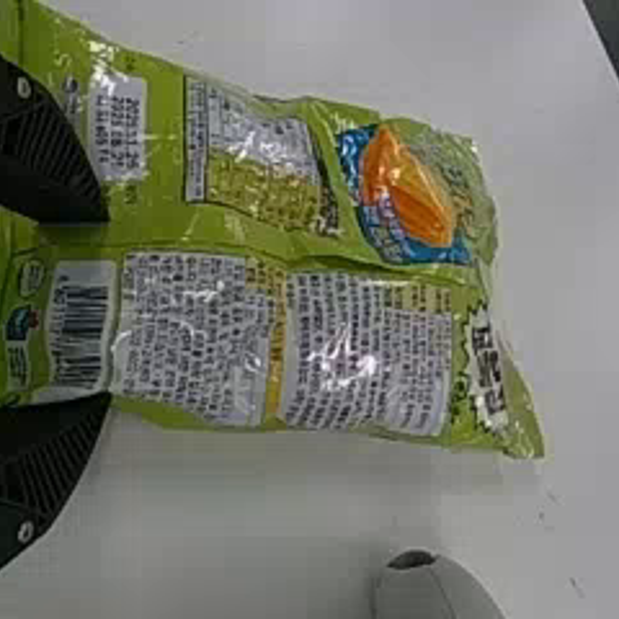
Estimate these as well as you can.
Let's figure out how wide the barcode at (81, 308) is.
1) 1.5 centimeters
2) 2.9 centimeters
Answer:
1)
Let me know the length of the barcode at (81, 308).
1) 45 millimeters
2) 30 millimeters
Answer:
2)
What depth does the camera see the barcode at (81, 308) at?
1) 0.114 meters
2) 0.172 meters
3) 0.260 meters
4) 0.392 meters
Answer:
2)
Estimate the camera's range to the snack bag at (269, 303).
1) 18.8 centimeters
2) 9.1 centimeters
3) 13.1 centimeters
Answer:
1)
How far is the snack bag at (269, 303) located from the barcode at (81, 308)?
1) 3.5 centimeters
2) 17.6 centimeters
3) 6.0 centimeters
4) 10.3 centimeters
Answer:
3)
